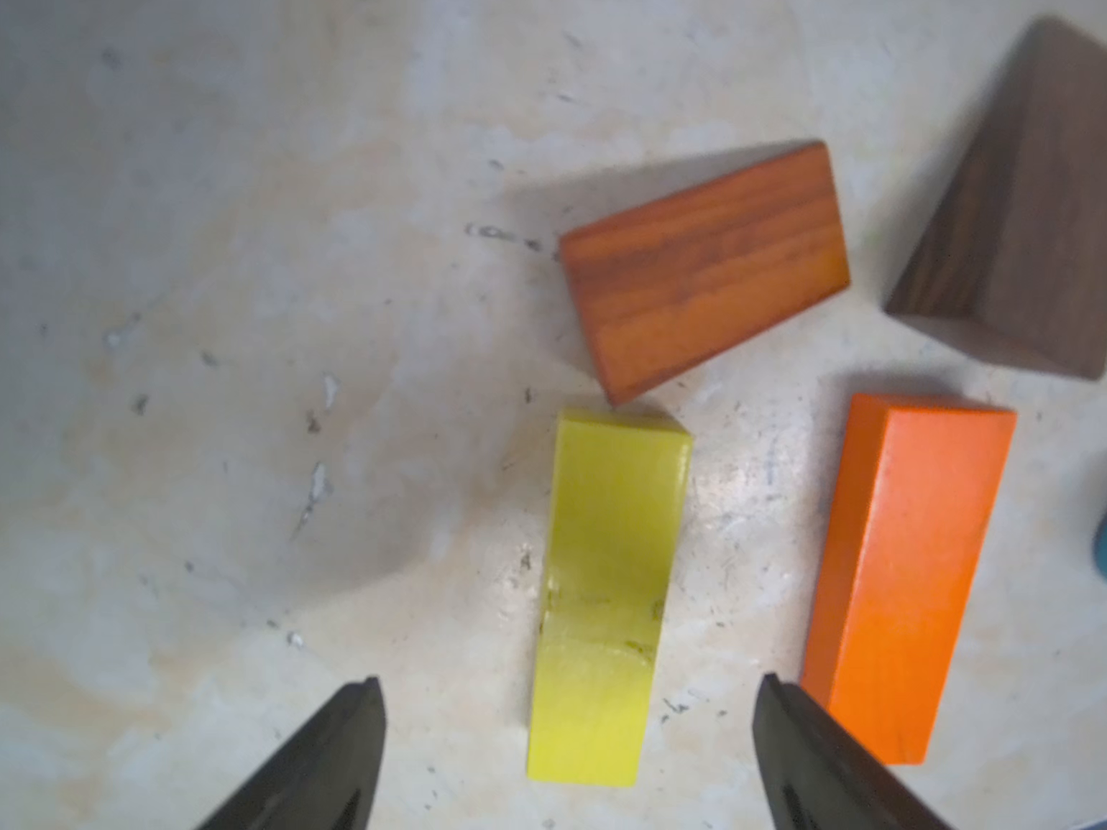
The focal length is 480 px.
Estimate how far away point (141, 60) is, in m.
0.092
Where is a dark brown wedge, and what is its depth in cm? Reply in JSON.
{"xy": [1043, 205], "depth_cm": 9.0}
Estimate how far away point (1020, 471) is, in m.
0.117
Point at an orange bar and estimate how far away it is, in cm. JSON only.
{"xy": [908, 572], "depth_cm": 10.7}
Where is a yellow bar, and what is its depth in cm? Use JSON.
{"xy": [607, 594], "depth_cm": 10.1}
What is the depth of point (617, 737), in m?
0.111
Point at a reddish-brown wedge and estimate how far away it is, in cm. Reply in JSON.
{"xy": [702, 269], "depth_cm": 8.7}
